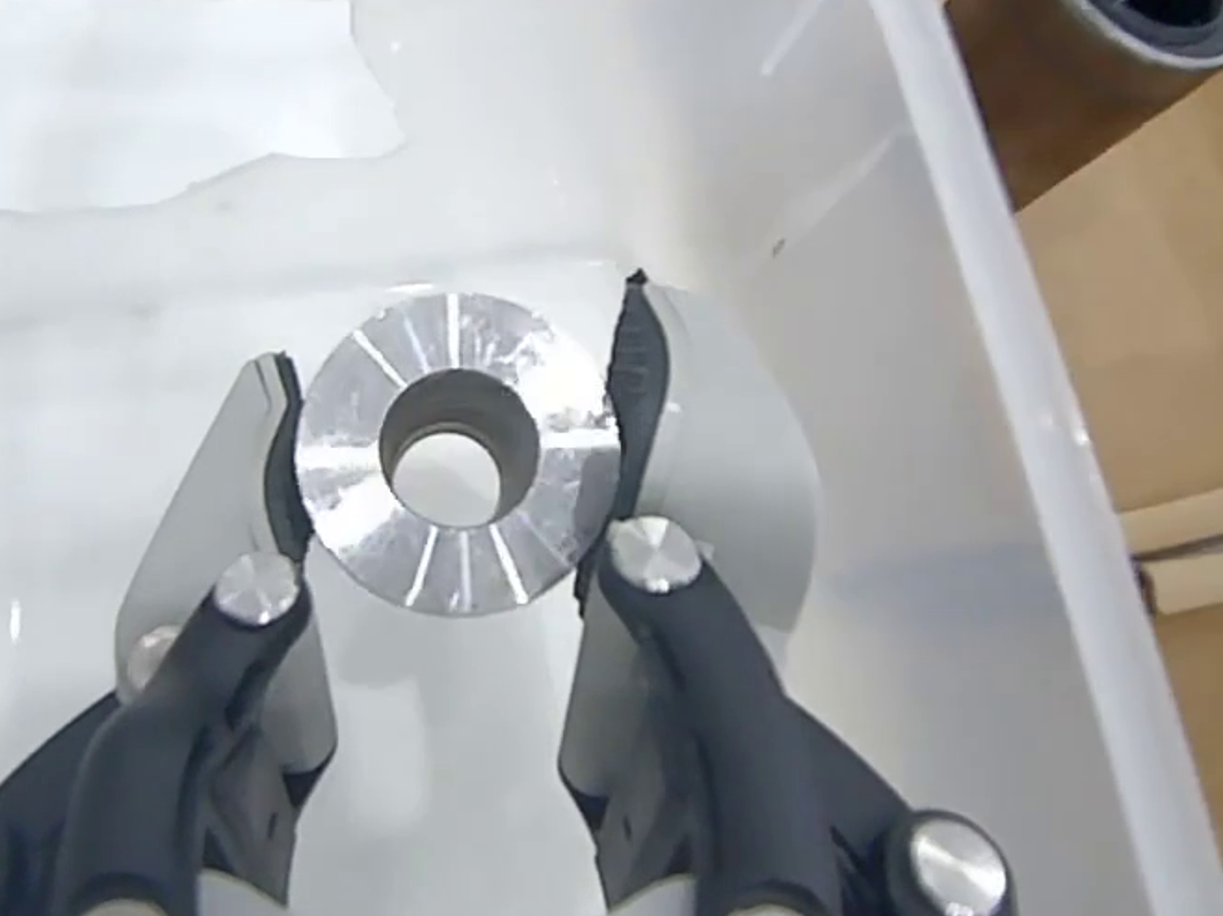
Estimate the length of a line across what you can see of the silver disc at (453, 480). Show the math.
Real size: about 3.9 cm
Edges: (430, 613), (486, 296)
Size in pixels = sqrt((486 - 430)^2 + (613 - 296)^2) = 322 px
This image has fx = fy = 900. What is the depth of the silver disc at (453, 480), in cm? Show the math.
Distance from the camera = focal length * real size / size in pixels = 900 * 3.9 / 322 = 10.9 cm
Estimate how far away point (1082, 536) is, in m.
0.10
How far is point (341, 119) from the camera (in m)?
0.15
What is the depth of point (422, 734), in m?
0.18
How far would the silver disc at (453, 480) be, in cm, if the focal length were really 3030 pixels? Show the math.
Distance from the camera = focal length * real size / size in pixels = 3030 * 3.9 / 322 = 36.7 cm
